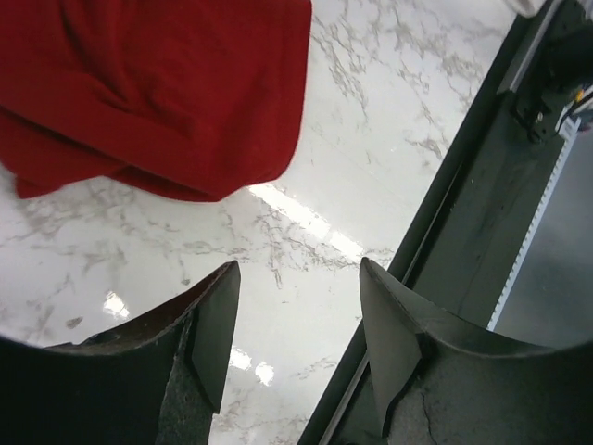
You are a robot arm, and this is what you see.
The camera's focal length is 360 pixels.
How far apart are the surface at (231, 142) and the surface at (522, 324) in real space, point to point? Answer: 40.6 centimetres.
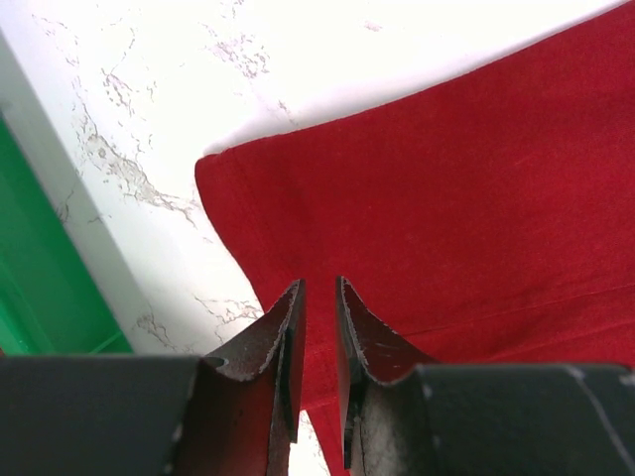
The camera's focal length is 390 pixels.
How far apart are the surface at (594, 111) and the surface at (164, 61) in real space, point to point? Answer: 18.5 centimetres.
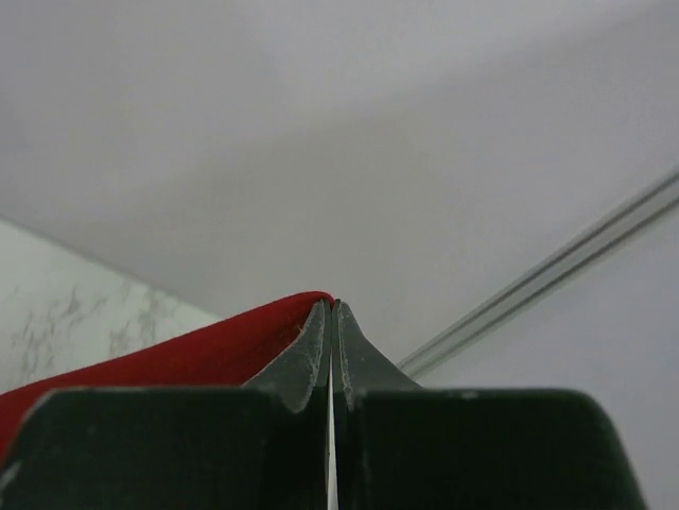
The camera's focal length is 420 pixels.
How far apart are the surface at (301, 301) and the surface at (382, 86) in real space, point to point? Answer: 32.3 centimetres.
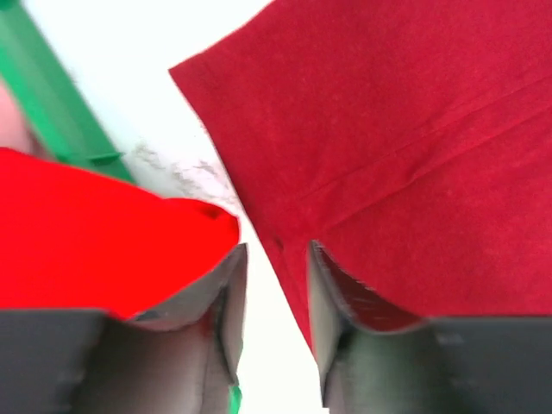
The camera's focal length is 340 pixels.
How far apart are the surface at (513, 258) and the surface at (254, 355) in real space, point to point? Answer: 19.6 centimetres.
